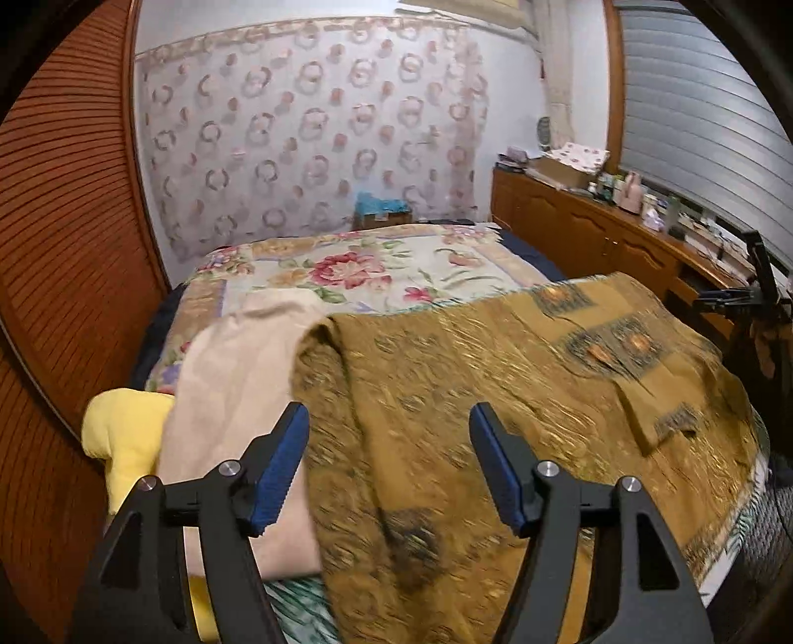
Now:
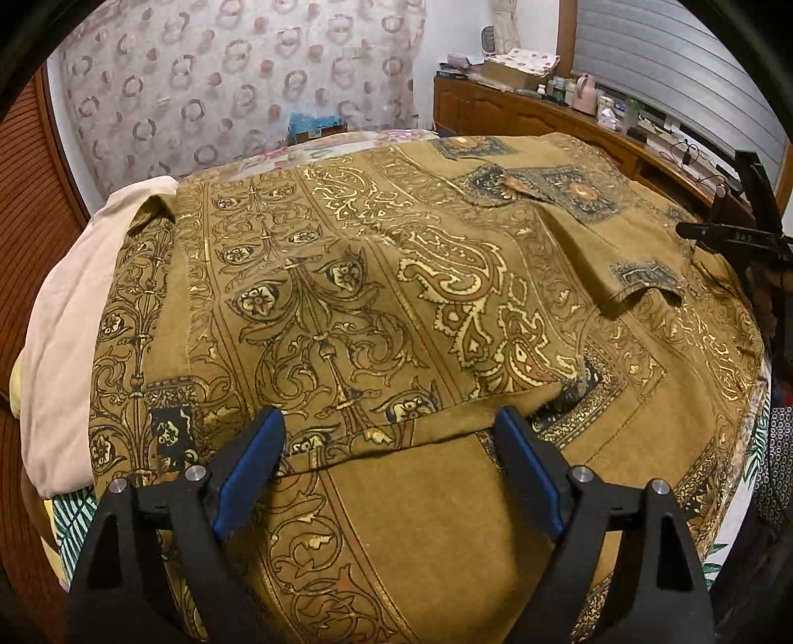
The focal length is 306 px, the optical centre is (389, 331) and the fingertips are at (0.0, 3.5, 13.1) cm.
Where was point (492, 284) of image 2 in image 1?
[589, 447]
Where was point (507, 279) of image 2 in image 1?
[596, 443]
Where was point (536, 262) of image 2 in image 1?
[610, 426]
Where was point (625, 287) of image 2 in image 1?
[658, 435]
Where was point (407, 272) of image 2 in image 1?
[546, 439]
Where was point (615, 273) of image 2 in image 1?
[654, 425]
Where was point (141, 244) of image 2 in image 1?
[321, 375]
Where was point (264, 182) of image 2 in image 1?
[410, 325]
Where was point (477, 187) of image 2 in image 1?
[571, 353]
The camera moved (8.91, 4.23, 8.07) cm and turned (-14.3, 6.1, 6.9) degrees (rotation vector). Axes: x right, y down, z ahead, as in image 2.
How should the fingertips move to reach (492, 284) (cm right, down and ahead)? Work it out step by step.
Same point in image 1: (589, 447)
Lens distortion: too large to triangulate
Estimated depth ≈ 13.7 cm
Right of the camera ≈ 4.9 cm
Down from the camera ≈ -2.2 cm
From the fingertips = (right, down, depth) - fingertips = (4.9, -2.2, 13.7) - (0.0, 3.5, 13.1) = (4.9, -5.7, 0.6) cm
Between the fingers? no
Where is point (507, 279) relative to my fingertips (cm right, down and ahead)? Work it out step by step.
Same point in image 1: (596, 443)
Lens distortion: too large to triangulate
Estimated depth ≈ 14.1 cm
Right of the camera ≈ 5.8 cm
Down from the camera ≈ -2.6 cm
From the fingertips = (right, down, depth) - fingertips = (5.8, -2.6, 14.1) - (0.0, 3.5, 13.1) = (5.8, -6.1, 1.0) cm
Between the fingers? no
